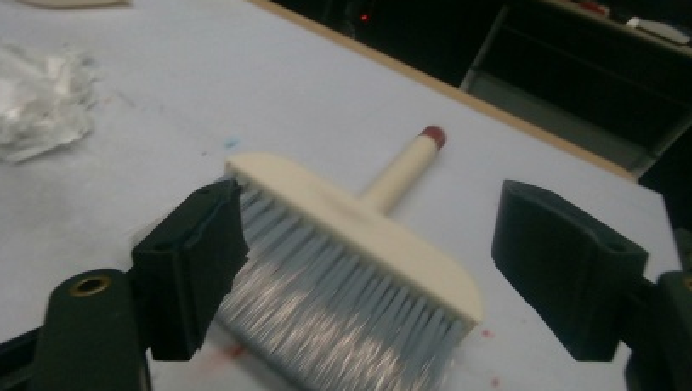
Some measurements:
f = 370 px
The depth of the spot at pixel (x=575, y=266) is seventy-five millimetres.
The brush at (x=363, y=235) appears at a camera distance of one hundred ninety-six millimetres.
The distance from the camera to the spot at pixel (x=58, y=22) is three hundred twenty-five millimetres.
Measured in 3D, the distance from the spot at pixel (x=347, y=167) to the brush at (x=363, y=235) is ninety-two millimetres.
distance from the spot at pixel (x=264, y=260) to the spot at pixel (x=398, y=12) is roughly one thousand eight hundred forty-five millimetres
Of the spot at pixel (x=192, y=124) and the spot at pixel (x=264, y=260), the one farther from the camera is the spot at pixel (x=192, y=124).
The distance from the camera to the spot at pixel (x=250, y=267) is one hundred seventy-six millimetres.
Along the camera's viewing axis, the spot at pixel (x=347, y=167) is two hundred seventy-seven millimetres out.
